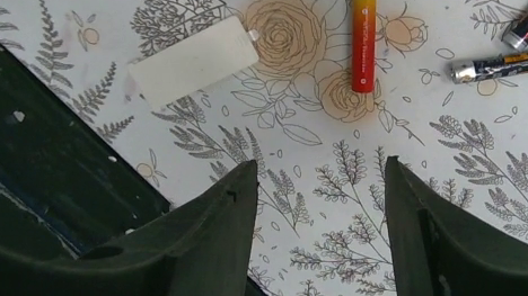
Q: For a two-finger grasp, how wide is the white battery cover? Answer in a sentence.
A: My estimate is 0.024 metres.
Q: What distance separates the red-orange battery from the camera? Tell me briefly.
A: Around 0.193 metres.
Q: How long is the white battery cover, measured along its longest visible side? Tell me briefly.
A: Roughly 0.065 metres.
